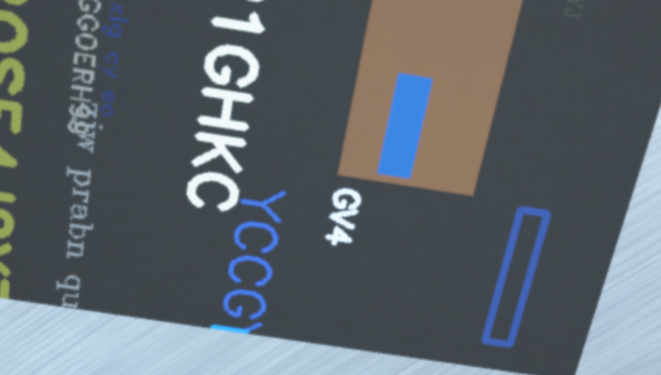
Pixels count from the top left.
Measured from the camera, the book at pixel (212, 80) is 18.6 centimeters away.
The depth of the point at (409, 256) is 20.3 centimeters.
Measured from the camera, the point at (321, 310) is 20.7 centimeters away.
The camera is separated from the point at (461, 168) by 19.6 centimeters.
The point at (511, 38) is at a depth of 18.7 centimeters.
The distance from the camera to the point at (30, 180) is 19.2 centimeters.
